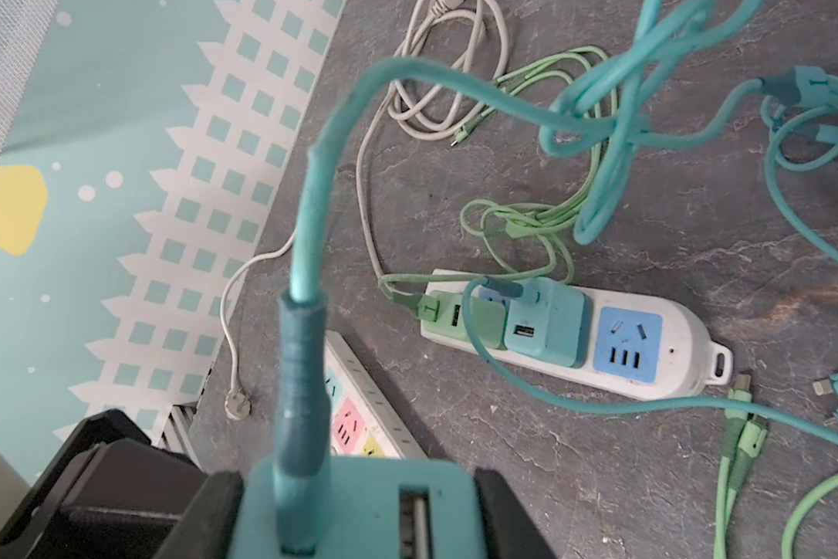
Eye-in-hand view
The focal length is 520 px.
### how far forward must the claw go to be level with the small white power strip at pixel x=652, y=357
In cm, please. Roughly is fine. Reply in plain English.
Close to 15 cm.

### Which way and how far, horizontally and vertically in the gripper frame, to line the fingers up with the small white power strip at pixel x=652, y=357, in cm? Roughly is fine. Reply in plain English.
Shift 16 cm right and 10 cm down.

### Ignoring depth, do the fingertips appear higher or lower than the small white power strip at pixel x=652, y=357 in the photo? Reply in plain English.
In the photo, the fingertips appear lower than the small white power strip at pixel x=652, y=357.

